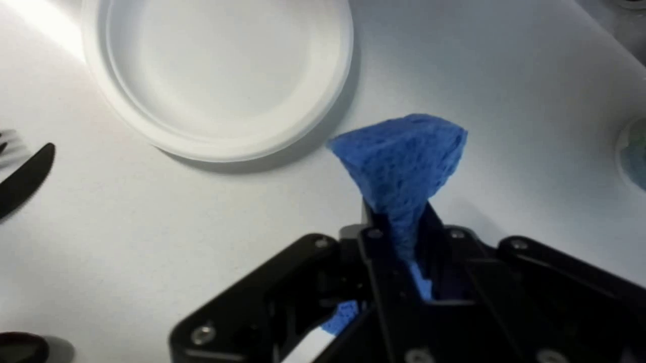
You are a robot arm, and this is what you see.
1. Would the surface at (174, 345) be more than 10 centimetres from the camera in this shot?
no
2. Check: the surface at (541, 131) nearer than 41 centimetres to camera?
yes
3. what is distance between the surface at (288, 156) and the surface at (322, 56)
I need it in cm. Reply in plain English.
In the real scene, the surface at (288, 156) and the surface at (322, 56) are separated by 6.5 centimetres, point to point.
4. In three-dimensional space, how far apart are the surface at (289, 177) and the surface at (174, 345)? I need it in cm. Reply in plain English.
Measured in 3D, the distance from the surface at (289, 177) to the surface at (174, 345) is 15.2 centimetres.
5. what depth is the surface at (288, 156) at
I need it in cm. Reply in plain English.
Seen from the camera, the surface at (288, 156) lies at a depth of 22.6 centimetres.
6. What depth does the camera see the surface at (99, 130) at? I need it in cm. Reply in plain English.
The surface at (99, 130) is at a depth of 21.4 centimetres.
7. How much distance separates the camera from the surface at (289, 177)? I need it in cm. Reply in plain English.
Seen from the camera, the surface at (289, 177) lies at a depth of 22.5 centimetres.
